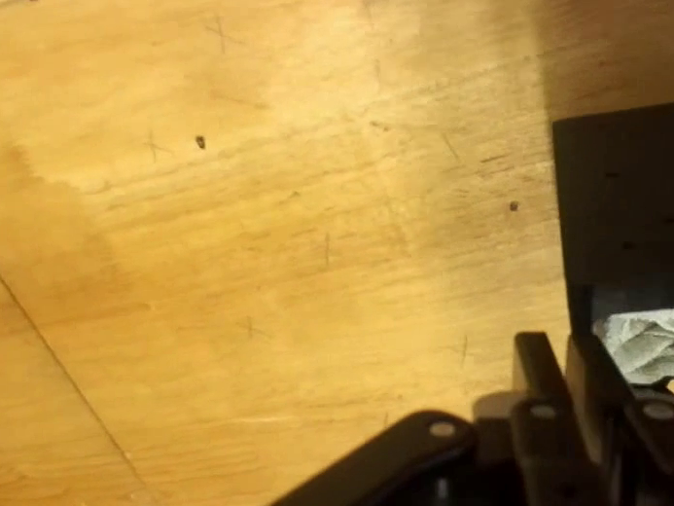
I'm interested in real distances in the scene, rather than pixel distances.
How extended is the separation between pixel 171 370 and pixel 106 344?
3.7 centimetres

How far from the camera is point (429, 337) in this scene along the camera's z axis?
14.02 inches

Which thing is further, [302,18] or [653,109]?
[302,18]

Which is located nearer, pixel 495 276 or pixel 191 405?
pixel 495 276

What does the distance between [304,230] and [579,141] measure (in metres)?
0.137

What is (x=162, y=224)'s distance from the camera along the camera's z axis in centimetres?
36.1

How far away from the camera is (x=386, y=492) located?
0.336 ft

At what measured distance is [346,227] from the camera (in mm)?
338

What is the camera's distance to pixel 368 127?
312 mm

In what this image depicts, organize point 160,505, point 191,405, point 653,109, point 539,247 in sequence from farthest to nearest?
point 160,505 → point 191,405 → point 539,247 → point 653,109

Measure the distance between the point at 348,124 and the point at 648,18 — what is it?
12.8cm

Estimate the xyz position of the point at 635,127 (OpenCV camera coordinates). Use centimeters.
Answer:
(11.3, -4.7, 26.0)

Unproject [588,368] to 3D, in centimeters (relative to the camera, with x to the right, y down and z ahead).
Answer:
(5.4, 2.5, 14.6)

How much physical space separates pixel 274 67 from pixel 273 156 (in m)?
0.040

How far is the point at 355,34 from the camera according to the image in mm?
294

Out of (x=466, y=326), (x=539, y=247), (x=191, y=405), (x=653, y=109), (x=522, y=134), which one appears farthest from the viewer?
(x=191, y=405)

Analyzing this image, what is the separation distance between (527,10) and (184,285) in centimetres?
21.4

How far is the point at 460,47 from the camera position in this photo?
11.26 inches

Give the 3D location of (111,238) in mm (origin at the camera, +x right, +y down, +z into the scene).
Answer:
(-111, -7, 373)

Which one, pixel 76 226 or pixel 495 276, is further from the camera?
pixel 76 226

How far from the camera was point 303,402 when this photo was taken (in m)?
0.396

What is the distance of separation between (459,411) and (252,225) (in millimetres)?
145

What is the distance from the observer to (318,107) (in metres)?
0.313
